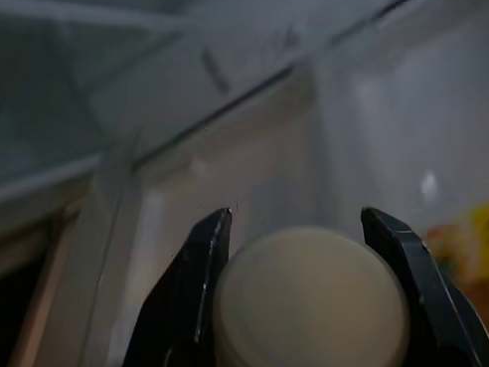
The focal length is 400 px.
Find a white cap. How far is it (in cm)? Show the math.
Location: (311, 325)
Edges: (214, 321), (407, 321)
Apparent size = 407 - 214 = 193 px
True size ≈ 3.4 cm
Depth = focal length * true size / apparent size = 400 * 3.4 / 193 = 7.0 cm
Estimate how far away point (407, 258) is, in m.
0.080
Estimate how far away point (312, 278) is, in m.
0.076
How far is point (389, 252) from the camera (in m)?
0.088
